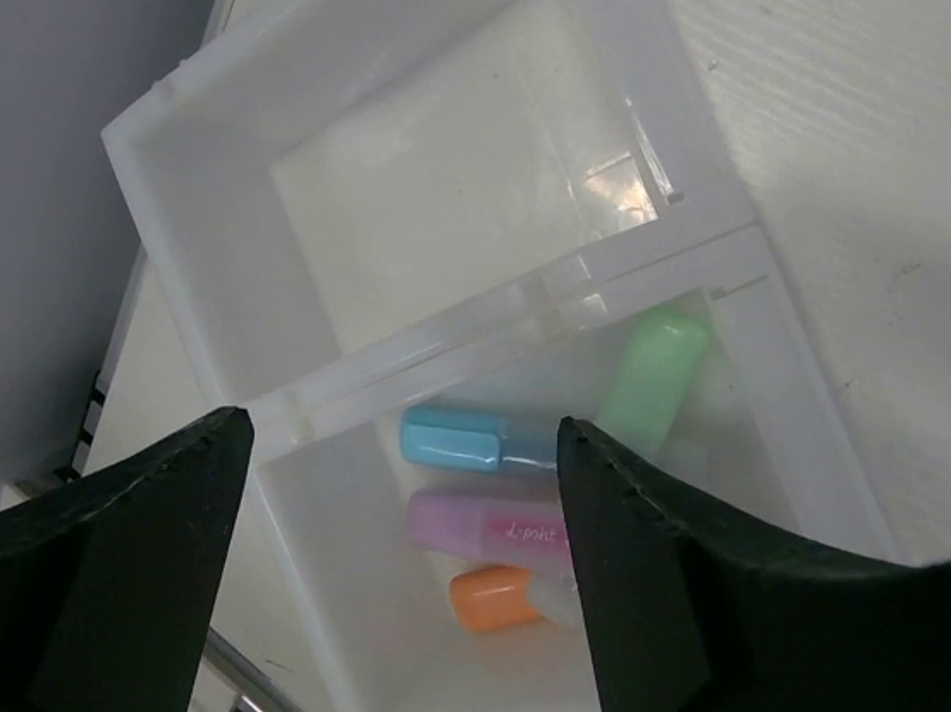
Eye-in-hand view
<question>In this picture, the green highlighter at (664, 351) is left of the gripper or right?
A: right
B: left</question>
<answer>A</answer>
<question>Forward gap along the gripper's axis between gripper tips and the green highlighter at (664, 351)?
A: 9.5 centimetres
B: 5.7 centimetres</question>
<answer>B</answer>
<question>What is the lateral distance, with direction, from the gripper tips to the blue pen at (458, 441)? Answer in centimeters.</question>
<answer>1.8 centimetres to the right</answer>
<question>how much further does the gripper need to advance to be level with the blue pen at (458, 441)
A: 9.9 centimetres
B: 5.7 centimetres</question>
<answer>B</answer>
